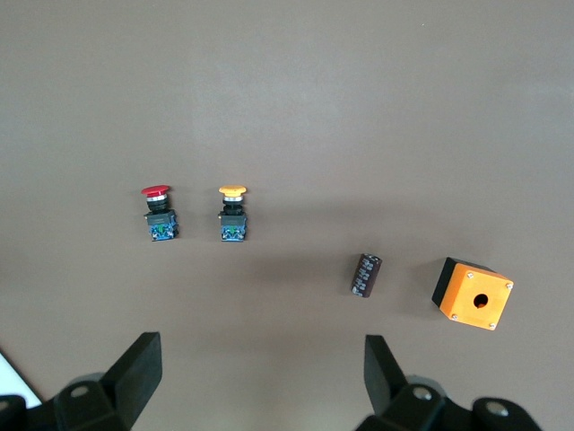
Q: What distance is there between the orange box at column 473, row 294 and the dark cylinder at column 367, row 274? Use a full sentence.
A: The distance of the orange box at column 473, row 294 from the dark cylinder at column 367, row 274 is about 14.9 cm.
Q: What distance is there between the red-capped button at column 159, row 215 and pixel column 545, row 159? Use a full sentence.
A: The distance of the red-capped button at column 159, row 215 from pixel column 545, row 159 is about 57.5 cm.
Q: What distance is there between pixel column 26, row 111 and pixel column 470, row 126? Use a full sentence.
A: The distance of pixel column 26, row 111 from pixel column 470, row 126 is about 64.4 cm.
